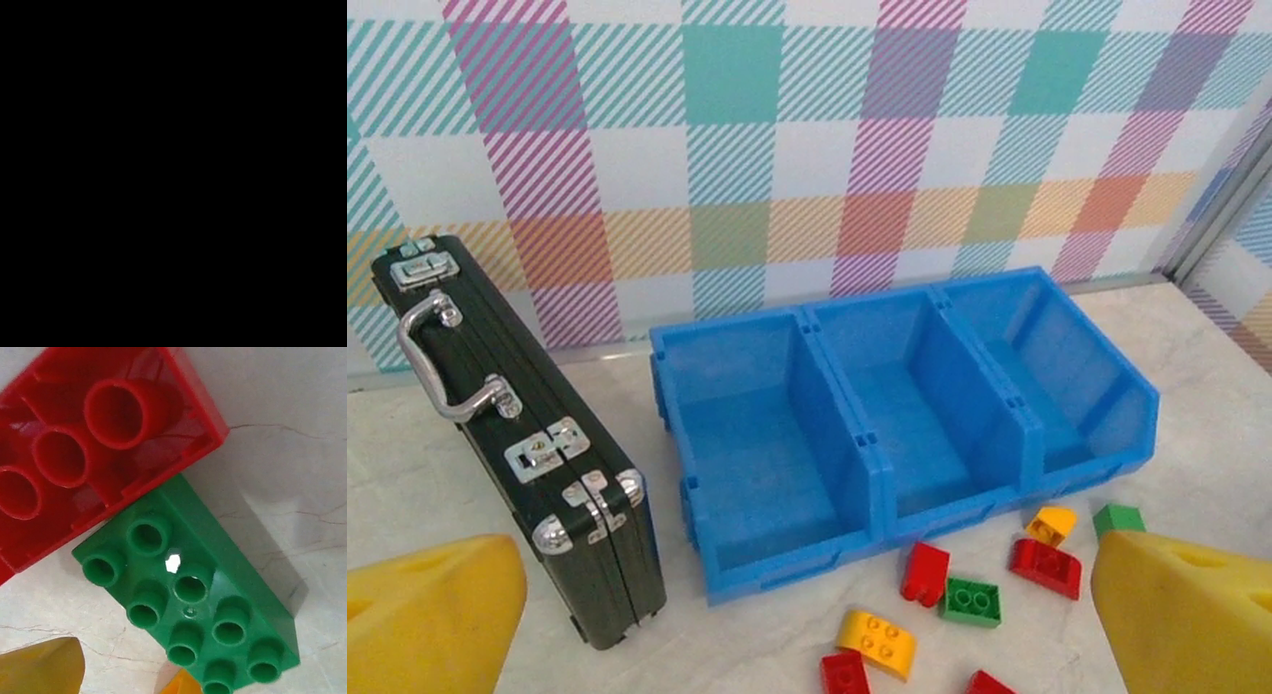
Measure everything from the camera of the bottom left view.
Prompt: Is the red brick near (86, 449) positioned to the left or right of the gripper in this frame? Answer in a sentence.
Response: From the hand's current position, the red brick near (86, 449) is to the left.

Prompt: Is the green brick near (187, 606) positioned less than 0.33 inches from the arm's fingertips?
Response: No

